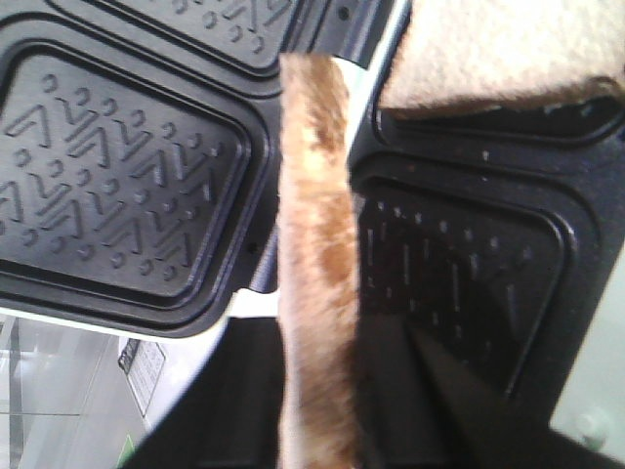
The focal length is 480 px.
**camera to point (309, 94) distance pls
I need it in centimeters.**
The estimated depth of point (309, 94) from the camera is 11.3 cm.

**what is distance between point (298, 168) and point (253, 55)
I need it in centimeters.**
The actual distance between point (298, 168) and point (253, 55) is close to 13.5 cm.

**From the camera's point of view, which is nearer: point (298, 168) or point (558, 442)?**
Between point (298, 168) and point (558, 442), the one closer to the camera is point (558, 442).

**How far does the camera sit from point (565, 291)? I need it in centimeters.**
The distance between the lens and point (565, 291) is 14.2 cm.

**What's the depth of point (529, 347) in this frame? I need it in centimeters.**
Along the camera's viewing axis, point (529, 347) is 14.6 cm out.

